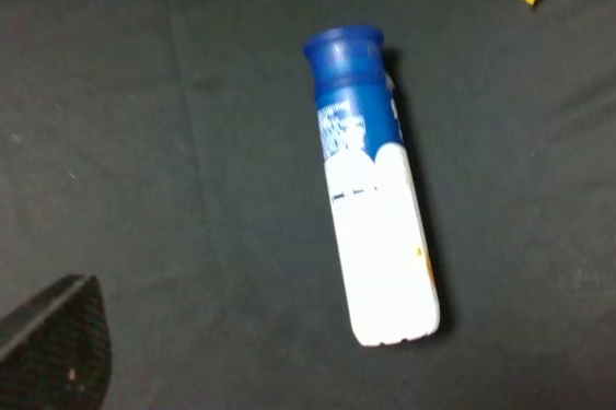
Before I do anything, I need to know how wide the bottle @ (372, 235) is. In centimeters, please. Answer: Approximately 4.9 centimeters.
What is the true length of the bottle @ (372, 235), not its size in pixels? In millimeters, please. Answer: Approximately 177 millimeters.
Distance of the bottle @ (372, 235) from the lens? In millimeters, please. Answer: Approximately 364 millimeters.
